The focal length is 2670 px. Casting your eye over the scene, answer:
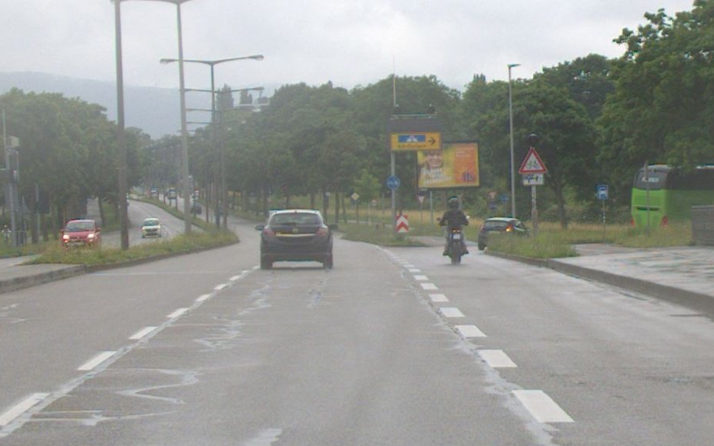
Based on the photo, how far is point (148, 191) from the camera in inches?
3086

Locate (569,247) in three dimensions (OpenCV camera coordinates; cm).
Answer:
(533, 62, 6675)

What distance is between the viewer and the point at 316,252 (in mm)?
62538

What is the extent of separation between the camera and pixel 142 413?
17989 millimetres

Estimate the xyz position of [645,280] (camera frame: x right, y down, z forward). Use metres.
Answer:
(4.94, 0.98, 45.75)

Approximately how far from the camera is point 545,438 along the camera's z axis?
15978mm

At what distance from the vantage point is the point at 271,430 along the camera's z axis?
16802 mm

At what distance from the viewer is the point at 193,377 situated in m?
21.6

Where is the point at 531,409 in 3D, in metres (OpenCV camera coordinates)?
(1.18, 1.26, 18.08)

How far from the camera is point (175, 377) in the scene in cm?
2155

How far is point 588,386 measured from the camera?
20399 millimetres

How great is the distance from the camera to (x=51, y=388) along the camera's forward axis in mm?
20360
